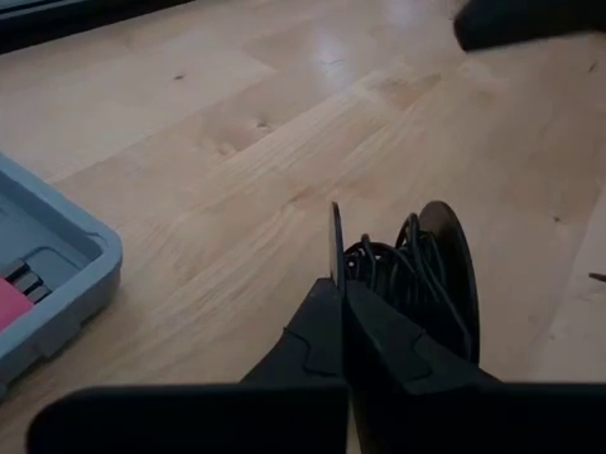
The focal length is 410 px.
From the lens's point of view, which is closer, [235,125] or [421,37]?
[235,125]

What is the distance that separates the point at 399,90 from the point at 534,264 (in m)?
0.159

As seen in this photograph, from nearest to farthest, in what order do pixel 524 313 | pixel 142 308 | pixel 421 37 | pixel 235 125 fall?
pixel 142 308 → pixel 524 313 → pixel 235 125 → pixel 421 37

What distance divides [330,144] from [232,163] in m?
0.060

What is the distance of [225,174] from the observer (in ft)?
0.700

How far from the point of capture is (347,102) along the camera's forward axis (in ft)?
0.908

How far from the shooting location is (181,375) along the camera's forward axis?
0.143m

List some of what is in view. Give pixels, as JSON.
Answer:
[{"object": "puck", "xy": [333, 246]}]

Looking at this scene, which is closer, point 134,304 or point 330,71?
point 134,304

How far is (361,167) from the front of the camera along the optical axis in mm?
233

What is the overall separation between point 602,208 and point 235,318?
223 millimetres

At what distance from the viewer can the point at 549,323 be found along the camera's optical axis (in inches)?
7.02

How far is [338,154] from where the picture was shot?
0.237 meters

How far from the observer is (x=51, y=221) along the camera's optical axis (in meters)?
0.159

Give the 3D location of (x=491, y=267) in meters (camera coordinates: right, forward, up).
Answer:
(0.091, 0.196, -0.020)

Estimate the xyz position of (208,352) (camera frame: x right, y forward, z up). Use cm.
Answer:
(-3.5, 15.0, -4.6)

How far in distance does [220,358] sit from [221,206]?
77 mm

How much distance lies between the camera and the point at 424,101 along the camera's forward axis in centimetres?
29.2
